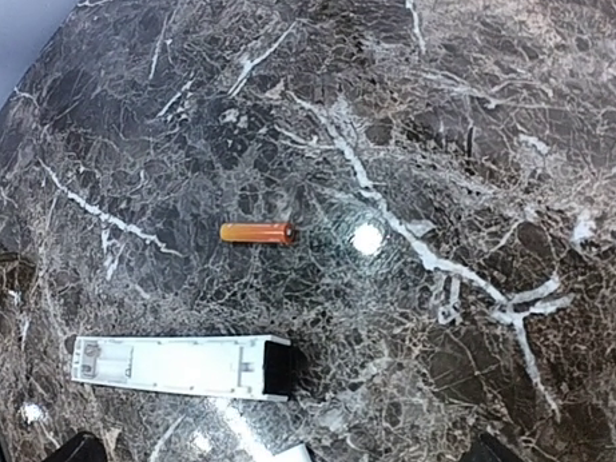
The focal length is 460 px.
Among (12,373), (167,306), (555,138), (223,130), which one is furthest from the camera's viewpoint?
(12,373)

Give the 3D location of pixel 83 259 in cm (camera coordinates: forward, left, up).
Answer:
(32.4, 17.3, -2.2)

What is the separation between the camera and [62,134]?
1.381 feet

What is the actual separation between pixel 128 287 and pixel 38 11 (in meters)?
0.557

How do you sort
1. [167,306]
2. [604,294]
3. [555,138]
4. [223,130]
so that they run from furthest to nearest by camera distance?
[223,130], [167,306], [555,138], [604,294]

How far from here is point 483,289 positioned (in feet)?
0.604

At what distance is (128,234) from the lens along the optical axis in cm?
30.5

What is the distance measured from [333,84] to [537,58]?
0.119 metres

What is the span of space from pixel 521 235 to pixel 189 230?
19.1cm

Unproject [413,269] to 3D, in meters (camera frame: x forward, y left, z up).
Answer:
(0.202, -0.047, -0.017)

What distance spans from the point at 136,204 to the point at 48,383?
0.511 ft

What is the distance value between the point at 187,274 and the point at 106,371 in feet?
0.254

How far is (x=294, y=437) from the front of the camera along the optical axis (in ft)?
0.653

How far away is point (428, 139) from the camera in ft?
0.725

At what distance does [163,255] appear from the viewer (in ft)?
0.921

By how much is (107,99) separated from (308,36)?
0.218 meters

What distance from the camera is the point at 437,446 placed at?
16.9 centimetres

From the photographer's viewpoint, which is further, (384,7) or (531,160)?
(384,7)

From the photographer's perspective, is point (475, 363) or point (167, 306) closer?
point (475, 363)

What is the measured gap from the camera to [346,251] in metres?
0.221

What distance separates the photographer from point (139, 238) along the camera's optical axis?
11.73 inches

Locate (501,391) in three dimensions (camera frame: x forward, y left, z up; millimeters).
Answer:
(165, -78, -64)
